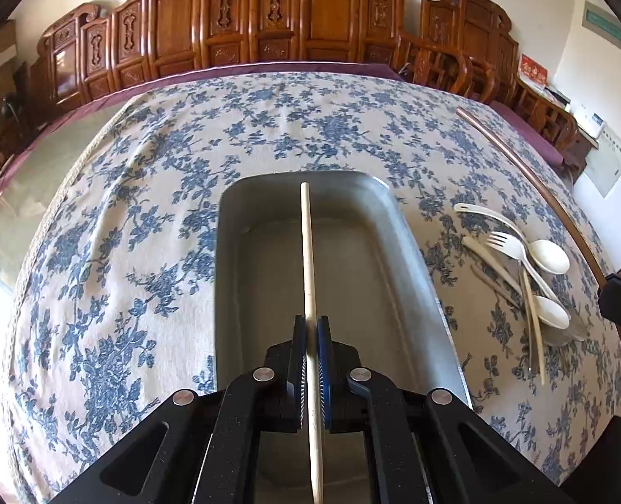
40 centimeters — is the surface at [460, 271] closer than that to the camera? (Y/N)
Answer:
Y
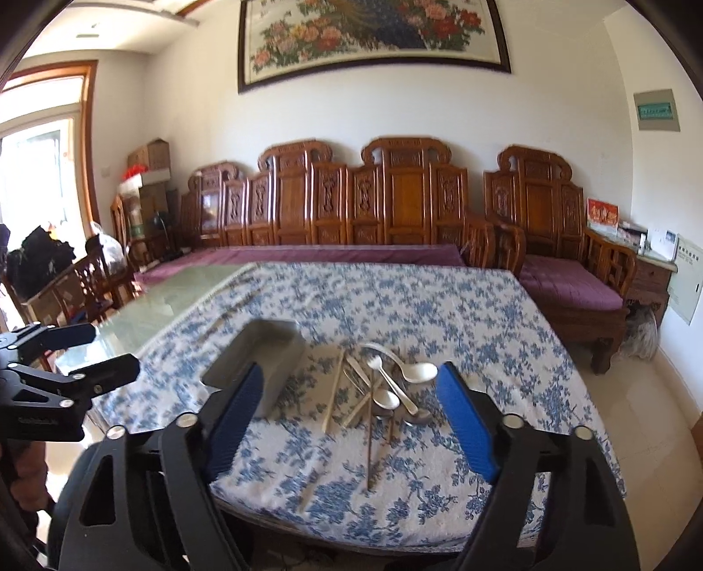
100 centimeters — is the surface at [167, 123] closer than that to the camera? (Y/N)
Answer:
N
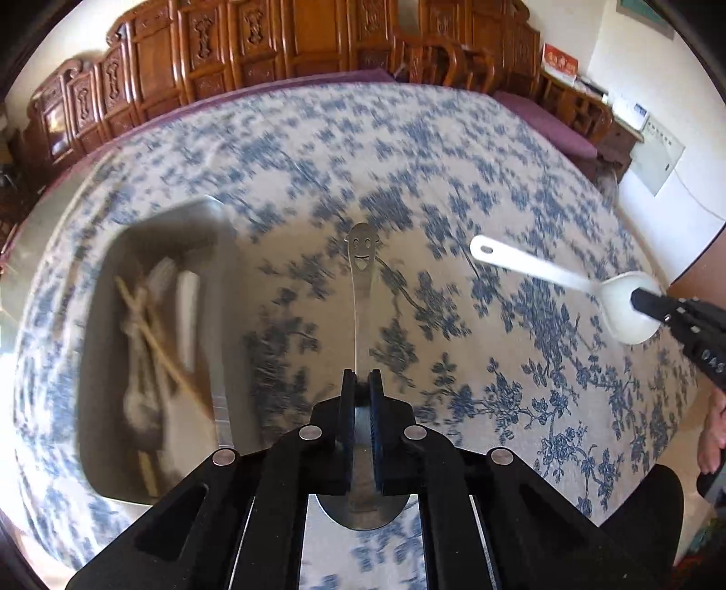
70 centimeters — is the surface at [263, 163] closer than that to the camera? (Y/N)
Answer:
Y
